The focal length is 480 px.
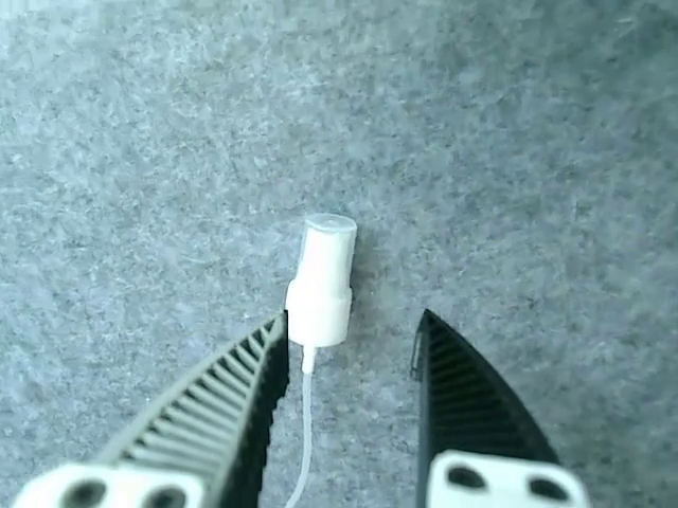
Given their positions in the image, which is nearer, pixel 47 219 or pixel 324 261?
pixel 324 261

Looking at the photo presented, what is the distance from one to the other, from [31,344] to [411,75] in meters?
0.21

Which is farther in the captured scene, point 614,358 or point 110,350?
point 110,350

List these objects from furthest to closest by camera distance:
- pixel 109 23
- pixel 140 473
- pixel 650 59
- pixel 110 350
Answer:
pixel 110 350
pixel 109 23
pixel 650 59
pixel 140 473

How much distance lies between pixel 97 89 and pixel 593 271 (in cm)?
19.4

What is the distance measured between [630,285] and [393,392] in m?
0.10

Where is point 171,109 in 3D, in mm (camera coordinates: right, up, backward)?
(-63, 55, -180)

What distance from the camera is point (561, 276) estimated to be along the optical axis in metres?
0.17

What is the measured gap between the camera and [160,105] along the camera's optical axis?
0.18m

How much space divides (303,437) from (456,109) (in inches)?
6.00

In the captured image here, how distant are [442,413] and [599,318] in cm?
11.1

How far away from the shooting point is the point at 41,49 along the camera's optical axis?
18.4 cm

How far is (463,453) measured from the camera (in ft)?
0.26

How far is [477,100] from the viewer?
15.7 centimetres

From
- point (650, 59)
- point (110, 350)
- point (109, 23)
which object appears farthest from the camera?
point (110, 350)

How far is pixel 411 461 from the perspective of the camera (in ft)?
0.68

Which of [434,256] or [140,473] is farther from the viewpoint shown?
[434,256]

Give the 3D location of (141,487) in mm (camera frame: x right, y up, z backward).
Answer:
(-29, -34, -71)

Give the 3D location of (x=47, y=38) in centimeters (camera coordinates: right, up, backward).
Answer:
(-11.1, 8.3, -18.2)

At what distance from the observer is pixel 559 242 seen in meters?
0.17

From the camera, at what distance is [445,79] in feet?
0.52

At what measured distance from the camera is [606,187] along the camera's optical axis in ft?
0.52

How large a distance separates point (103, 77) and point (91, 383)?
14.1 centimetres
